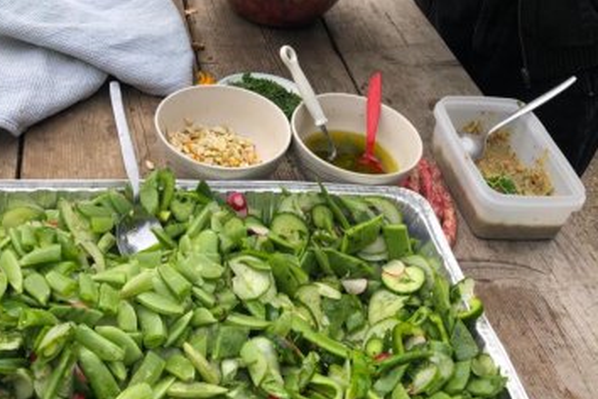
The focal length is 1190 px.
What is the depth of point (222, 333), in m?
1.204
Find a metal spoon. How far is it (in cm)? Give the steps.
Pixel: (137, 217)
Endpoints: (117, 81), (137, 251)
Size in pixels = √((137 − 117)² + (251 − 81)²) = 171 px
Actual size ≈ 18.9 cm
Depth = focal length × actual size ÷ size in pixels = 1190 × 18.9 ÷ 171 = 131.5 cm
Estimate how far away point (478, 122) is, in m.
1.600
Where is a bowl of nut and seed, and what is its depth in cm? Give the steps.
Pixel: (222, 132)
Endpoints: (156, 124), (289, 141)
Size in pixels = √((289 − 156)² + (141 − 124)²) = 134 px
Actual size ≈ 17.1 cm
Depth = focal length × actual size ÷ size in pixels = 1190 × 17.1 ÷ 134 = 151.9 cm
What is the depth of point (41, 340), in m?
1.144
